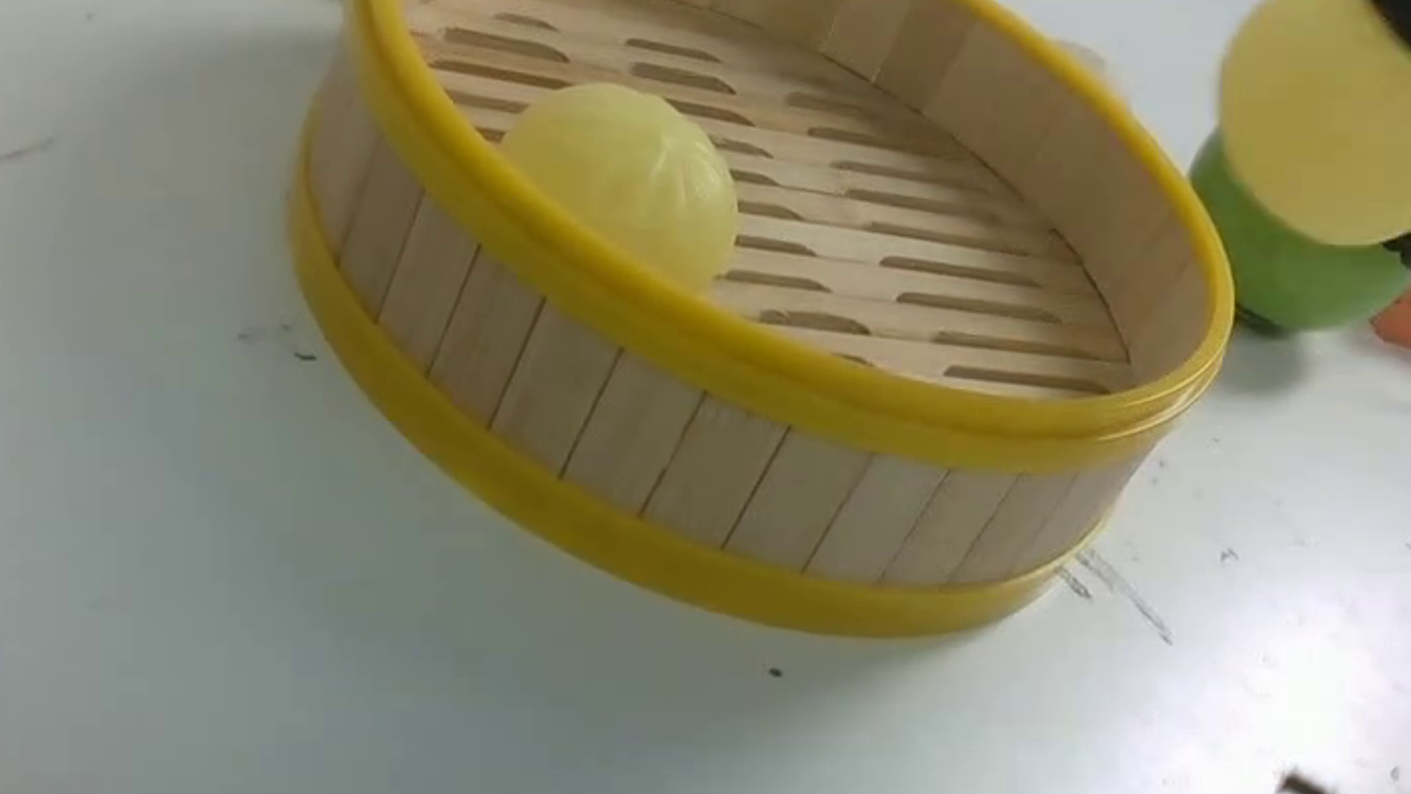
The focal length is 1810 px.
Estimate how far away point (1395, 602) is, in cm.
49.1
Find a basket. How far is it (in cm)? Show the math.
Position in the image: (836, 442)
Endpoints: (340, 52), (1145, 455)
Size in pixels = √((1145 − 340)² + (455 − 52)²) = 900 px
Physical size ≈ 19.2 cm
Distance = focal length × physical size / size in pixels = 1810 × 19.2 / 900 = 38.6 cm
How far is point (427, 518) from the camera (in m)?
0.371
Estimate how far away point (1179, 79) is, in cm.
70.2
